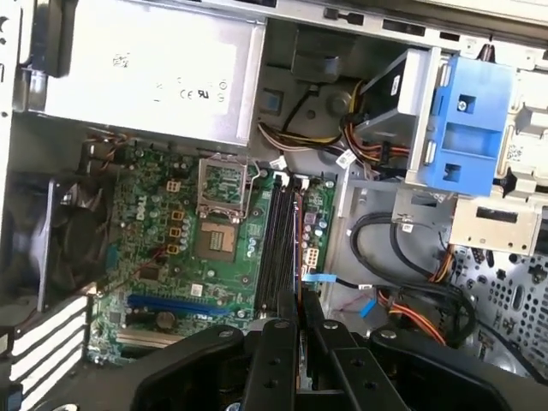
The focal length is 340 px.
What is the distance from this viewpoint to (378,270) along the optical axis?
379mm

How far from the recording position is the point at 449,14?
19.9cm

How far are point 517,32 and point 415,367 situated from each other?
21.9 centimetres

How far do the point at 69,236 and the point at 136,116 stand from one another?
10.7cm

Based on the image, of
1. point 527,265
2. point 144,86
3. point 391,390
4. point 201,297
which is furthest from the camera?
point 201,297

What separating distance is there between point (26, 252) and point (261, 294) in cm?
22.0

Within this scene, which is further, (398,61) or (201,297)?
(201,297)

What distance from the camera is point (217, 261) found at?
368 mm

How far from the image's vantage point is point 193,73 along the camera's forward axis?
0.21 m

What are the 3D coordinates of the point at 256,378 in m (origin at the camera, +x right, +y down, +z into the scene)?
(-0.005, 0.041, 0.083)

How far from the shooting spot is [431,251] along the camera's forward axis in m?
0.39

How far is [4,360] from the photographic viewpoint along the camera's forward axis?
24.1cm

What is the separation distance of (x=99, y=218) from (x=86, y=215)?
1.03 inches

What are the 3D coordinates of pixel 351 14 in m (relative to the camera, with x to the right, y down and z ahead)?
(0.046, -0.117, 0.201)

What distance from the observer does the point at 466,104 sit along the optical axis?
214mm

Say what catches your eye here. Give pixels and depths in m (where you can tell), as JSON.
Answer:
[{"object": "bare processor socket", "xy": [218, 240], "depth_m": 0.365}, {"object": "loose cables", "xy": [396, 247]}]

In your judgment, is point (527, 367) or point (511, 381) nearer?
point (511, 381)

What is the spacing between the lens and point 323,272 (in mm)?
375
